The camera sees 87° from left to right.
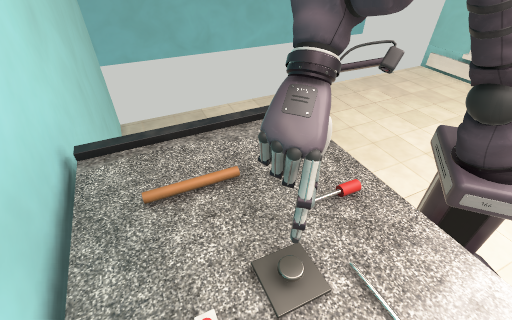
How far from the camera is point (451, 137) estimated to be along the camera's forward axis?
0.81m

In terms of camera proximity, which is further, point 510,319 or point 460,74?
point 460,74

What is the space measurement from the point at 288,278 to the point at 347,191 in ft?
0.84

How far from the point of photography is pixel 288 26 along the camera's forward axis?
4.72 metres

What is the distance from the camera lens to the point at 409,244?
512 millimetres

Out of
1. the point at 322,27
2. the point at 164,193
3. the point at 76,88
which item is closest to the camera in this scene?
the point at 322,27

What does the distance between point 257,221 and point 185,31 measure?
420.6cm

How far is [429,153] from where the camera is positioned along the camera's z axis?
227.7cm

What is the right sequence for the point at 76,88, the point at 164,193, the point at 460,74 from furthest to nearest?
the point at 460,74
the point at 76,88
the point at 164,193

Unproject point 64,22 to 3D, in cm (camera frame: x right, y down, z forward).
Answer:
(-88.0, -63.2, 123.9)

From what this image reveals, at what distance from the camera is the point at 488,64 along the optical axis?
1.807ft

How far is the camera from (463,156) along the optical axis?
27.23 inches

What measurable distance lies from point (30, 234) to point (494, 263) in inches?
79.72

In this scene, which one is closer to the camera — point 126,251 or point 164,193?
point 126,251

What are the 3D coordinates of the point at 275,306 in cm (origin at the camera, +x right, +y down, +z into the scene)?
(3.0, 22.4, 41.3)

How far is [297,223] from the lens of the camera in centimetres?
31.7

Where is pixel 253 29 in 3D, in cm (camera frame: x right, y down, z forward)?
(-4.2, -217.1, 448.5)

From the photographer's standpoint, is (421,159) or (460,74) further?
(460,74)

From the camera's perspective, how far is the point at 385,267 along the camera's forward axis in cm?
47.4

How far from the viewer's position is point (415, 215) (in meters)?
0.57

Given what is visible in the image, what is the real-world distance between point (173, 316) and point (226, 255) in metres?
0.13

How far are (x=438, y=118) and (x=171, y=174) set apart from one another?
2978 millimetres

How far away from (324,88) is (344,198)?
358mm
